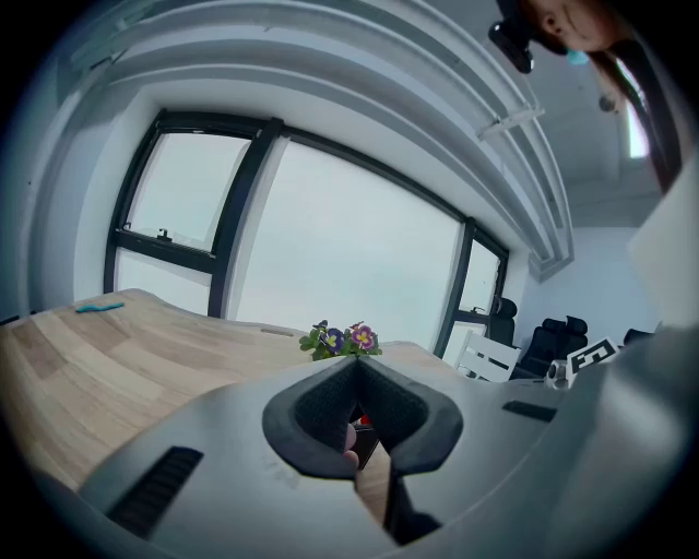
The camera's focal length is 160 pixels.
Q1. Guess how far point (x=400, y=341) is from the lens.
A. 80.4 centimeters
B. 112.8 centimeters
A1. A. 80.4 centimeters

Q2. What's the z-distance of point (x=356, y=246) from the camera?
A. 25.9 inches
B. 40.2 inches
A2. B. 40.2 inches

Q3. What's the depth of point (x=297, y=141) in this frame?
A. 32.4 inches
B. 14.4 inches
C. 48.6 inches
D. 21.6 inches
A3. A. 32.4 inches

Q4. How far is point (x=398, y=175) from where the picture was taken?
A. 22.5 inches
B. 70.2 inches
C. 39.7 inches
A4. C. 39.7 inches

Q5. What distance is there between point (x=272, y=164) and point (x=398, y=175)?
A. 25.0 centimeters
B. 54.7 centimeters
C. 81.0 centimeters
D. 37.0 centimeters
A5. C. 81.0 centimeters

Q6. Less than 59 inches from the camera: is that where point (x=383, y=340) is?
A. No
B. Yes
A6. B. Yes

